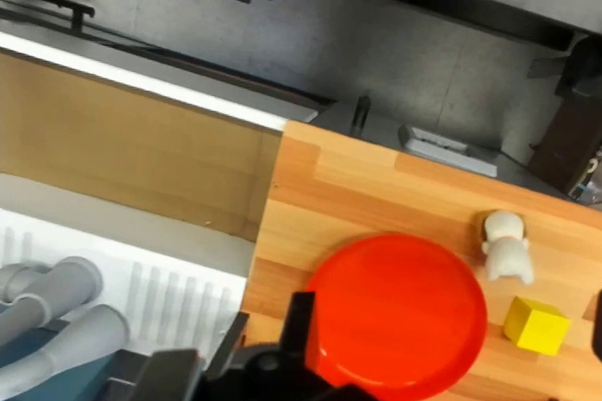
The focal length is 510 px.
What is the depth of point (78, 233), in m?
0.50
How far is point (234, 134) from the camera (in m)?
0.55
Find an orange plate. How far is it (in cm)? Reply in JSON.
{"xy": [401, 305], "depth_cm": 51.6}
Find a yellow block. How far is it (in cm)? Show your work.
Location: (537, 324)
Endpoints: (529, 349), (543, 303)
Apparent size = √((543 - 529)² + (349 - 303)²) = 48 px
Real size ≈ 4.7 cm
Depth = focal length · real size / apparent size = 510 · 4.7 / 48 = 49.9 cm
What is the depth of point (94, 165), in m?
0.57
